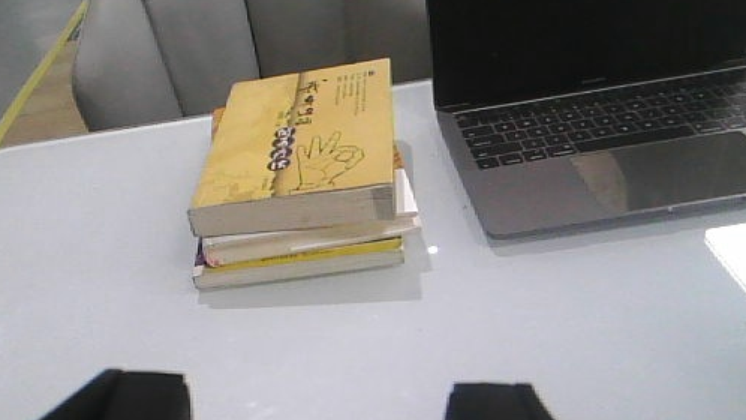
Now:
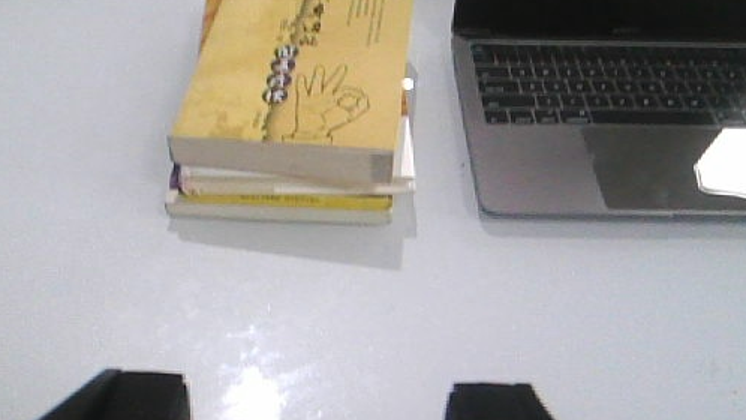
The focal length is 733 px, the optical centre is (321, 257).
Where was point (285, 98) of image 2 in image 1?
[288, 164]
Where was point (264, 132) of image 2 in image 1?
[272, 191]
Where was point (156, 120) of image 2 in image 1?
[178, 221]
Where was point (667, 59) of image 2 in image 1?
[637, 94]
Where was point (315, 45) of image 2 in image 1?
[309, 123]
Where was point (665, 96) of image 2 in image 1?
[642, 121]
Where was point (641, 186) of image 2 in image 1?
[636, 191]
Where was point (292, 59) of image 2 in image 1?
[291, 136]
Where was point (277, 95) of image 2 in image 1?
[281, 163]
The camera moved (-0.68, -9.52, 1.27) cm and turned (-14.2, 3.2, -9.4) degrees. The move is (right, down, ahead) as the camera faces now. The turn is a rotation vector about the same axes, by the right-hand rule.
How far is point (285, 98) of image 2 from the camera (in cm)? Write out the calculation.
Match in image 1: (288, 164)
Lens distortion: small
Without the rotation = (288, 164) rotated by (14.2, -3.2, 9.4) degrees = (276, -39)
Shift in y = -39 - 98 = -137 px
Pixels from centre = -39 - 257 = -296 px
Depth = (focal length * move down - pixels from centre * move ahead) / shift = (733 * (-9.52) - (-296) * 1.27) / (-137) = (-6978.16 - (-375.92)) / (-137) = -6602.24 / (-137) = 48.2 cm
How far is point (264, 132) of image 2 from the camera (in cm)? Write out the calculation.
Match in image 1: (272, 191)
Lens distortion: small
Without the rotation = (272, 191) rotated by (14.2, -3.2, 9.4) degrees = (254, -12)
Shift in y = -12 - 132 = -144 px
Pixels from centre = -12 - 257 = -269 px
Depth = (focal length * move down - pixels from centre * move ahead) / shift = (733 * (-9.52) - (-269) * 1.27) / (-144) = (-6978.16 - (-341.63)) / (-144) = -6636.53 / (-144) = 46.1 cm
